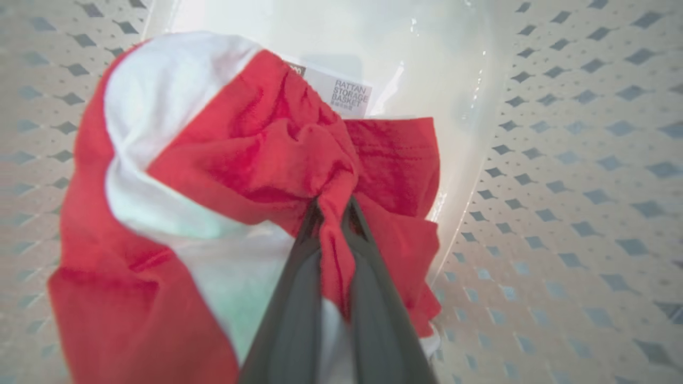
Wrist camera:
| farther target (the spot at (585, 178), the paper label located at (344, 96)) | the paper label located at (344, 96) |
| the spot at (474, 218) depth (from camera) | 13 cm |
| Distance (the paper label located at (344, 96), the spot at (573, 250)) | 12 cm |
